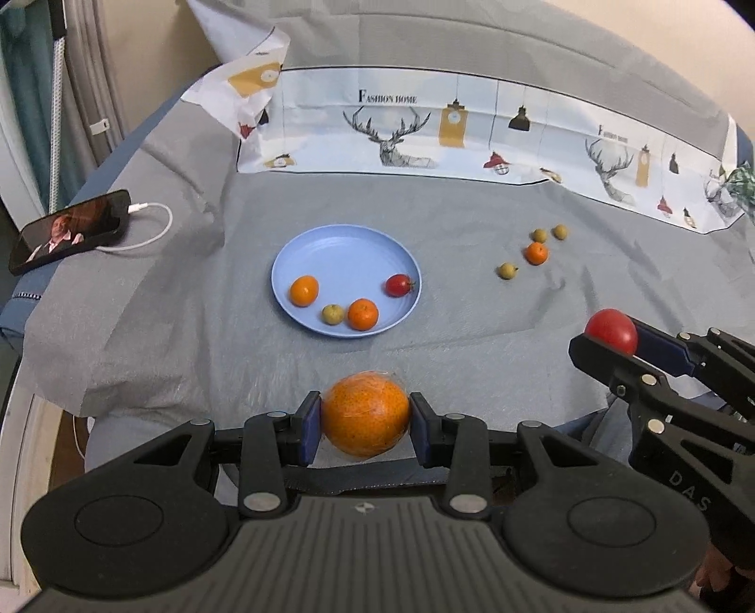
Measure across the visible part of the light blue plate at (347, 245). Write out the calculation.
Physical size ≈ 18.9 cm
Edges: (271, 281), (421, 281)
Size in the image = 421 − 271 = 150 px
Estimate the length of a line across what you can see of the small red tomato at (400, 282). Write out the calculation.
Physical size ≈ 3.7 cm
Edges: (388, 296), (408, 275)
Size in the image = √((408 − 388)² + (296 − 275)²) = 29 px
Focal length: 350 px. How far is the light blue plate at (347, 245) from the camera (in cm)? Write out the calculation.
Distance from the camera = focal length × physical size ÷ size in the image = 350 × 18.9 ÷ 150 = 44.1 cm
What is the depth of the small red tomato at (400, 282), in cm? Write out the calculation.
Distance from the camera = focal length × physical size ÷ size in the image = 350 × 3.7 ÷ 29 = 44.7 cm
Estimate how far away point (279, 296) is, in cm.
41.4
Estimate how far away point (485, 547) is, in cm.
4.4
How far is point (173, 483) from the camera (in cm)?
5.9
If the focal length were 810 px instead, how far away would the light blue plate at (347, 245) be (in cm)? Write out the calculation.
Distance from the camera = focal length × physical size ÷ size in the image = 810 × 18.9 ÷ 150 = 102.1 cm
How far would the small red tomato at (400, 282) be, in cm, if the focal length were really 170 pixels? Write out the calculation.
Distance from the camera = focal length × physical size ÷ size in the image = 170 × 3.7 ÷ 29 = 21.7 cm
